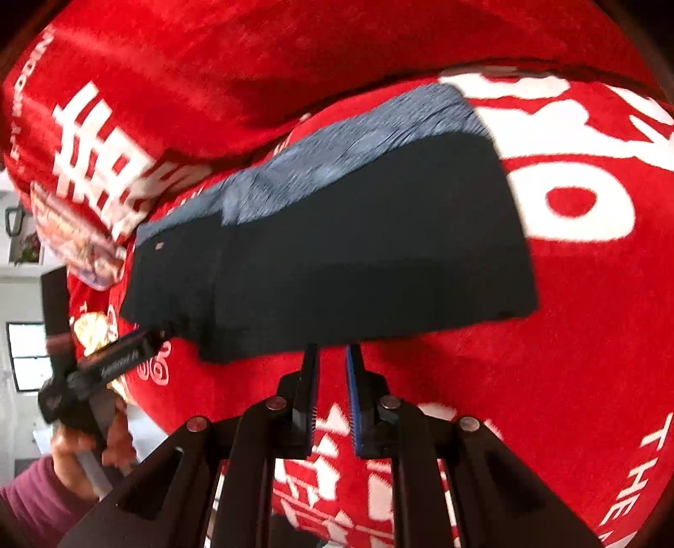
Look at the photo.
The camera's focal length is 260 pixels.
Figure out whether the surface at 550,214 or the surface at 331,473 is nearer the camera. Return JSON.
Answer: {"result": "surface at 550,214"}
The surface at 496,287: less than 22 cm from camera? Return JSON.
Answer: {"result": true}
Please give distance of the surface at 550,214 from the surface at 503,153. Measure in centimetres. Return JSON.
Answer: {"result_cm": 5}
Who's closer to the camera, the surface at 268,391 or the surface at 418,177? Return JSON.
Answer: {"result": "surface at 418,177"}
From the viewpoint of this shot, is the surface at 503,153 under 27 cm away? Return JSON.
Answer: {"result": true}
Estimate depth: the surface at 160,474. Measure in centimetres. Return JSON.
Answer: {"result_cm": 4}
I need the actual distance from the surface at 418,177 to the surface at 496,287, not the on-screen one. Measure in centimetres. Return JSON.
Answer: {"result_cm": 8}
